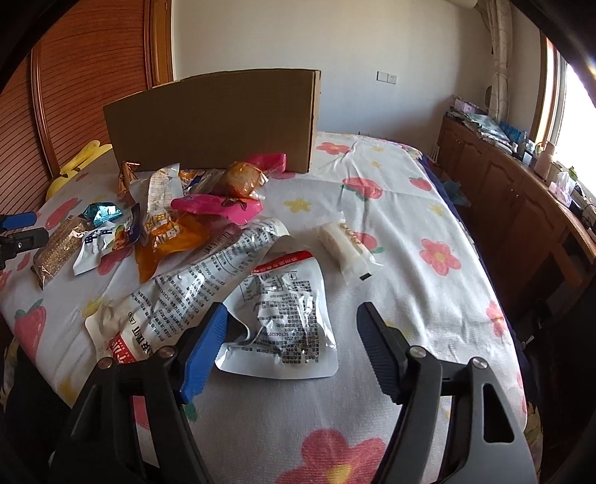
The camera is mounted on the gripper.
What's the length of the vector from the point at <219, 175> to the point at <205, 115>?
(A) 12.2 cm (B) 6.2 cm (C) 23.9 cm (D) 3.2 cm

B

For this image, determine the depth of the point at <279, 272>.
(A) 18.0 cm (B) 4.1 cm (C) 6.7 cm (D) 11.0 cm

D

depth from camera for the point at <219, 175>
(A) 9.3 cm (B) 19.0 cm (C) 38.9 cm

B

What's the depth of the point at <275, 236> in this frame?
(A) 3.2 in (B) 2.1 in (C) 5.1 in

C

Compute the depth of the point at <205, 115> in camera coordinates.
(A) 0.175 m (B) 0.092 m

A

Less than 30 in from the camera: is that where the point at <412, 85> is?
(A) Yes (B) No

B

